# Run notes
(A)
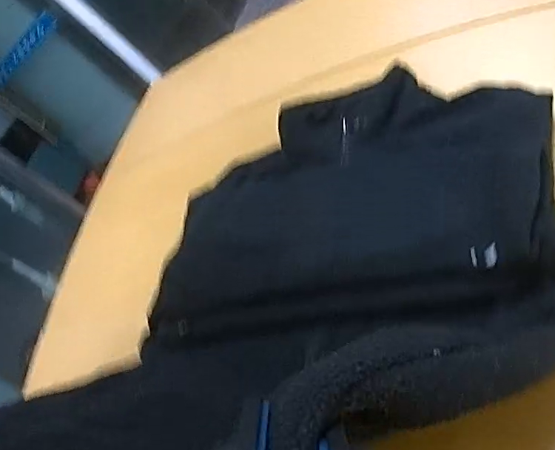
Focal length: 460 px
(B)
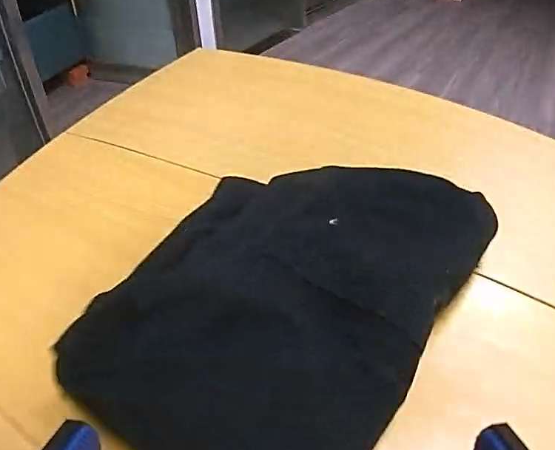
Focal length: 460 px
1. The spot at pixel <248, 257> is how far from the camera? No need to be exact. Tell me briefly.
Roughly 0.4 m from the viewpoint.
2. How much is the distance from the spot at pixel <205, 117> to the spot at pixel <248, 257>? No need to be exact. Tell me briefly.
~0.3 m
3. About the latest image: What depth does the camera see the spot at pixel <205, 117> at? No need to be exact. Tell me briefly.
Estimated at 0.6 m.
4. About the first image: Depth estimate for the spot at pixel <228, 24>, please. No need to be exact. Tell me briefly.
The depth is 3.7 m.
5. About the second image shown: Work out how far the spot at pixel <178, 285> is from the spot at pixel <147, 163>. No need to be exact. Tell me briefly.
It comes to 0.2 m.
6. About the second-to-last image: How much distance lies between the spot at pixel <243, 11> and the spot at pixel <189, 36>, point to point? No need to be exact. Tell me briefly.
I get 0.8 m.
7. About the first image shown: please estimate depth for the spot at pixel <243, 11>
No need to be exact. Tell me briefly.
That's 3.8 m.
